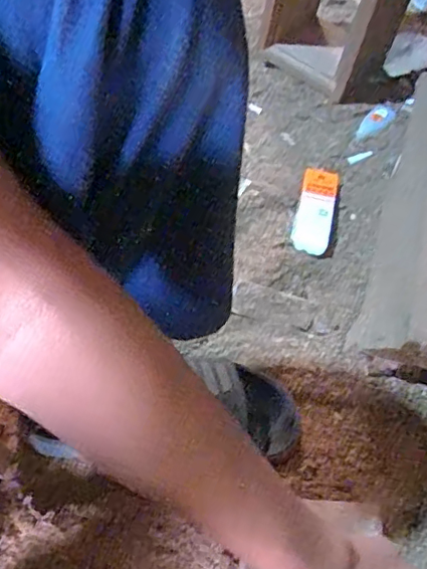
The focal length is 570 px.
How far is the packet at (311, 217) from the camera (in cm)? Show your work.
Endpoints: (325, 170), (307, 254)
Physical size ≈ 10.6 cm
Size in the image = sqrt((325 - 307)^2 + (254 - 170)^2) = 86 px
Depth = focal length * physical size / size in the image = 570 * 10.6 / 86 = 70.3 cm
